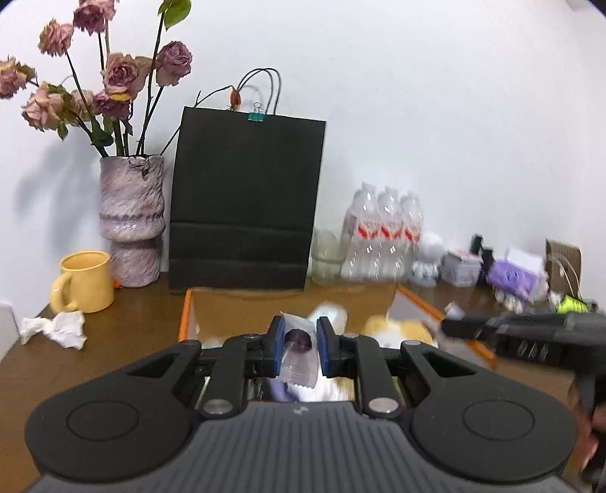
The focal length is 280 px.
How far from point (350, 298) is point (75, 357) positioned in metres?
0.40

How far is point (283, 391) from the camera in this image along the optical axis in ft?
0.75

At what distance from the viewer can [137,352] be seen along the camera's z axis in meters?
0.30

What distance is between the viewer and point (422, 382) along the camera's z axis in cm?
7.0

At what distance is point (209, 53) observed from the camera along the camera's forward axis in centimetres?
45.2

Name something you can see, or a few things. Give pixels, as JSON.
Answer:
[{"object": "clear packet", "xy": [299, 353]}, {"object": "box", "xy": [424, 304]}]

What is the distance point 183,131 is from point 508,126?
37.09 inches

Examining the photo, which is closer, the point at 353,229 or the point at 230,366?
the point at 230,366

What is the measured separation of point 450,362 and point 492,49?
1.04 m

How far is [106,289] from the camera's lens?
1.241ft

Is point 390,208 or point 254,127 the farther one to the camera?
point 390,208

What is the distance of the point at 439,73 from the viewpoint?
576mm

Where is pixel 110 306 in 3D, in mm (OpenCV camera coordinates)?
(-317, 87, 387)

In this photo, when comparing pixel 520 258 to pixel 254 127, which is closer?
pixel 254 127

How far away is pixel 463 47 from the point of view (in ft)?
1.84

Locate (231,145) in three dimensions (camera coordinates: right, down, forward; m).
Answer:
(-0.118, -0.181, 0.439)

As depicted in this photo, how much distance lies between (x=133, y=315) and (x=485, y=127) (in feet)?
3.23

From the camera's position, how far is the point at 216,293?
1.172ft
